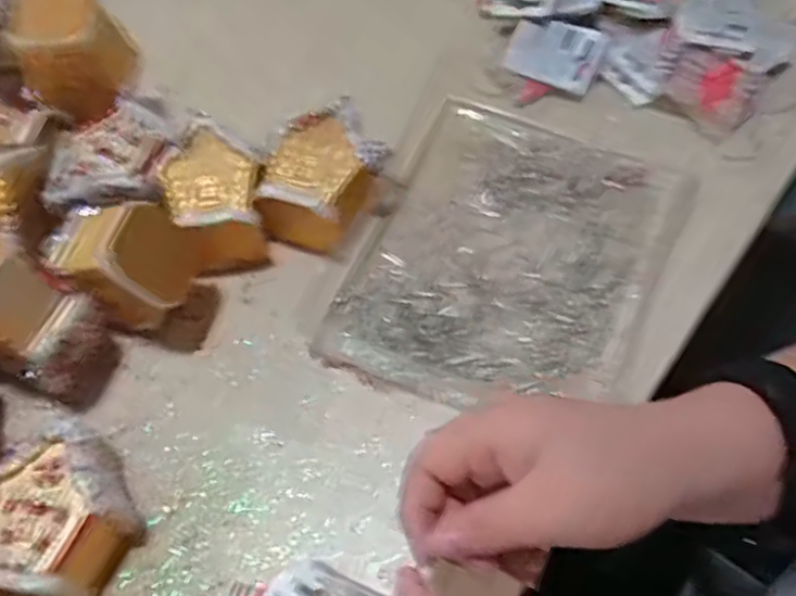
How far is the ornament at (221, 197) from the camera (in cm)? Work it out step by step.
Endpoints: (201, 118), (217, 275)
Actual size ≈ 9.4 cm
Apparent size = √((217 - 201)² + (275 - 118)²) = 158 px
Focal length ≈ 730 px
Distance from the camera = focal length · actual size / apparent size = 730 · 9.4 / 158 = 43.4 cm
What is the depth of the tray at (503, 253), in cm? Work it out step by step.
Endpoints: (369, 231), (638, 333)
Actual size ≈ 17.1 cm
Apparent size = √((638 - 369)² + (333 - 231)²) = 288 px
Distance from the camera = focal length · actual size / apparent size = 730 · 17.1 / 288 = 43.3 cm
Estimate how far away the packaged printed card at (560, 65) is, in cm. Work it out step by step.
Endpoints: (508, 39), (600, 69)
Actual size ≈ 6.3 cm
Apparent size = √((600 - 508)² + (69 - 39)²) = 97 px
Distance from the camera = focal length · actual size / apparent size = 730 · 6.3 / 97 = 47.4 cm
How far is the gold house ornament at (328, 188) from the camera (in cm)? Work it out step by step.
Endpoints: (349, 109), (282, 244)
Actual size ≈ 9.0 cm
Apparent size = √((349 - 282)² + (244 - 109)²) = 151 px
Distance from the camera = focal length · actual size / apparent size = 730 · 9.0 / 151 = 43.5 cm
